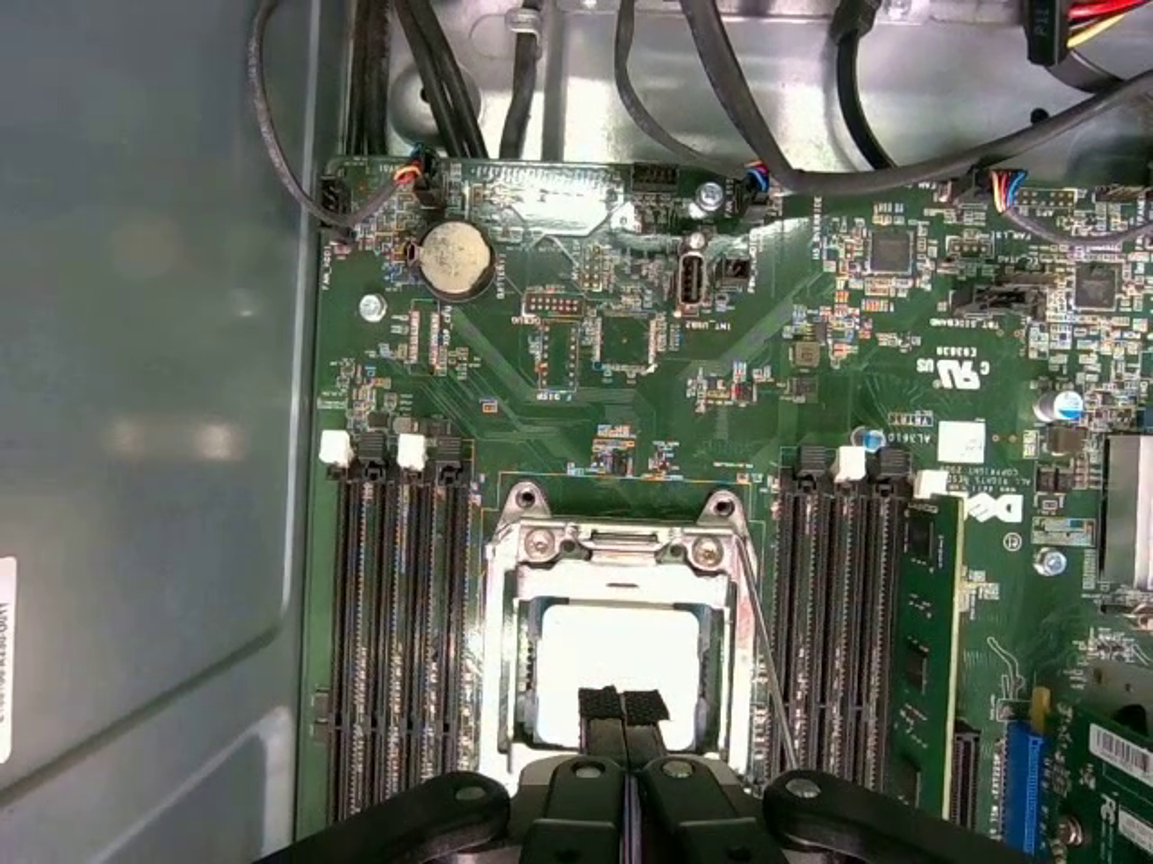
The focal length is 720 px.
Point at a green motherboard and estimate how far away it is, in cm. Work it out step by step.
Location: (903, 386)
Endpoints: (311, 494), (1132, 521)
Size in the image = √((1132 − 311)² + (521 − 494)²) = 821 px
Real size ≈ 22.7 cm
Depth = focal length × real size ÷ size in the image = 720 × 22.7 ÷ 821 = 19.9 cm
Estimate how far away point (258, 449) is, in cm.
17.9
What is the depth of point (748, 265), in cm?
19.3
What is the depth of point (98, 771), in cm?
12.3
